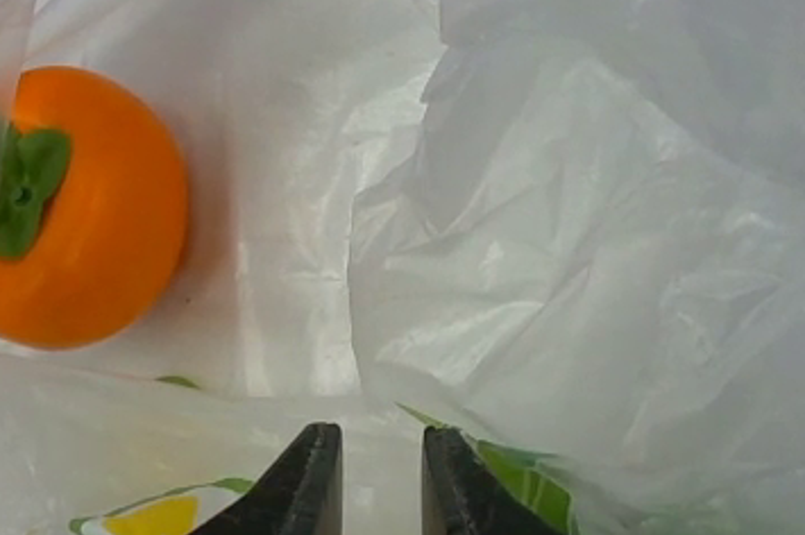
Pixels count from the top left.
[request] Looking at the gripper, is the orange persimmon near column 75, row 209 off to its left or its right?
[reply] Left
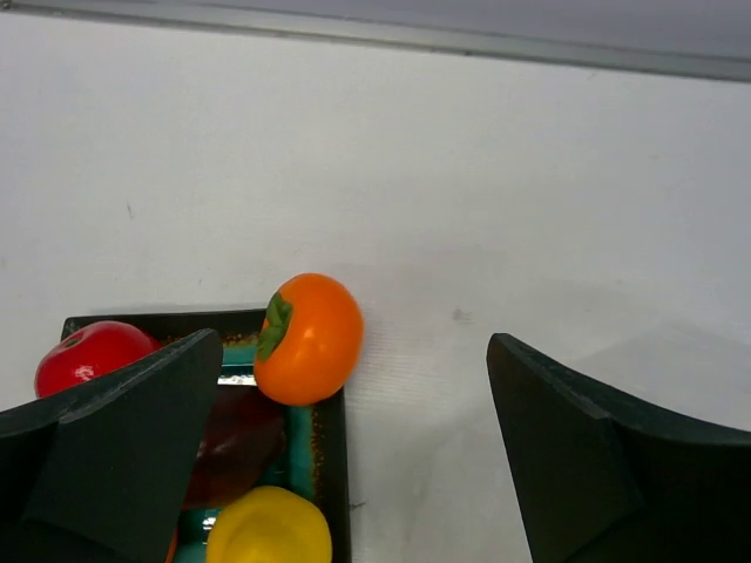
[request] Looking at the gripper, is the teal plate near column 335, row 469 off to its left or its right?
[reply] Left
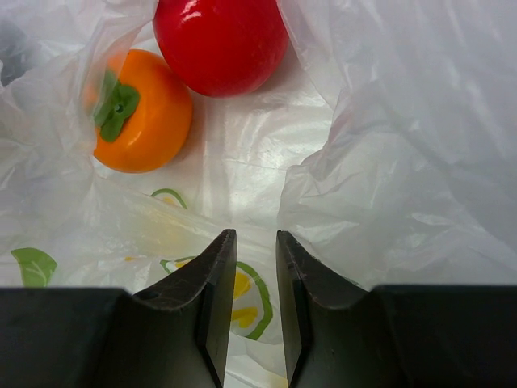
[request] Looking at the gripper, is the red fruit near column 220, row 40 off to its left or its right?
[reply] Left
